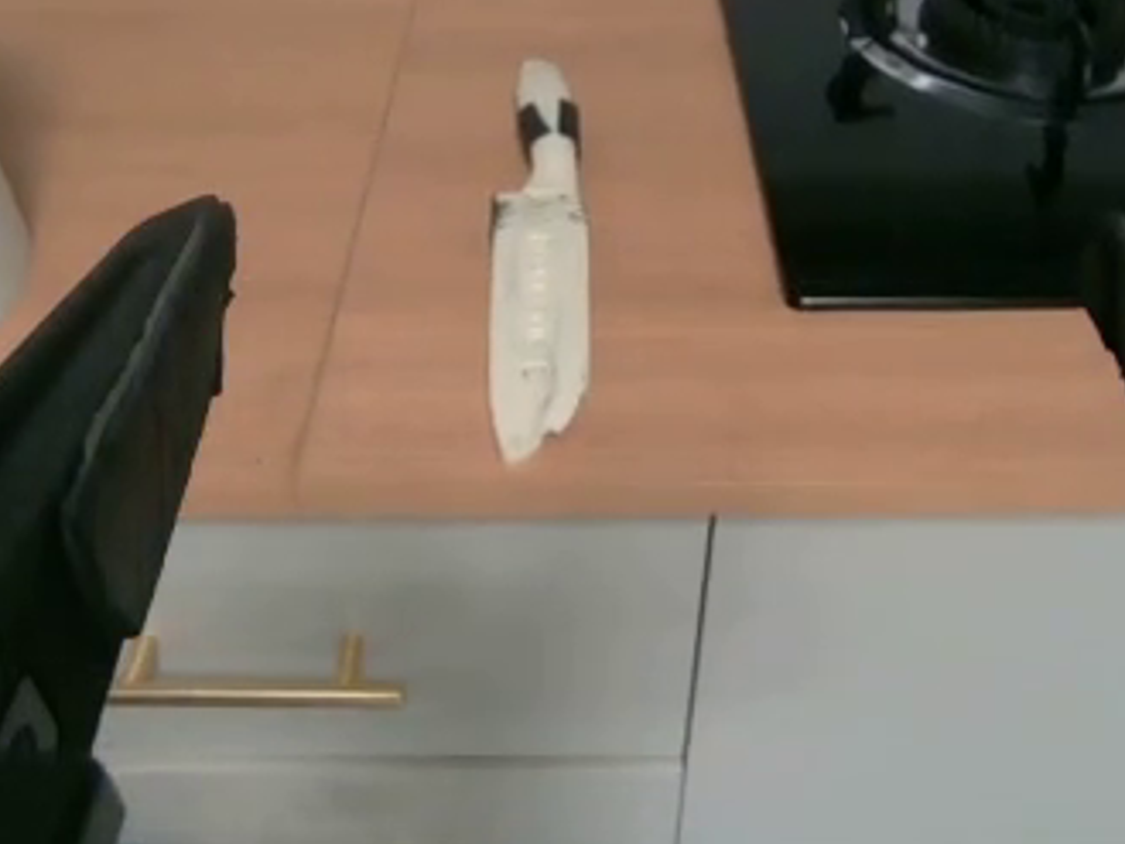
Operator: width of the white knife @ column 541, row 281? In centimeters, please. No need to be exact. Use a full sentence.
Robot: For the white knife @ column 541, row 281, the width is 4 cm.
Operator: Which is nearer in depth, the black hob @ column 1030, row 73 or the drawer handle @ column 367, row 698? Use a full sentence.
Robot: When the black hob @ column 1030, row 73 and the drawer handle @ column 367, row 698 are compared by distance to the camera, the closer is the drawer handle.
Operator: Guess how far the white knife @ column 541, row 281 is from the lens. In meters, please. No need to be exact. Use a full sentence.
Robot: The camera is separated from the white knife @ column 541, row 281 by 0.47 m.
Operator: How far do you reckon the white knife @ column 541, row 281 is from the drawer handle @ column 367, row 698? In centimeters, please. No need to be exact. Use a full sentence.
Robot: The straight-line distance between the white knife @ column 541, row 281 and the drawer handle @ column 367, row 698 is 22 cm.
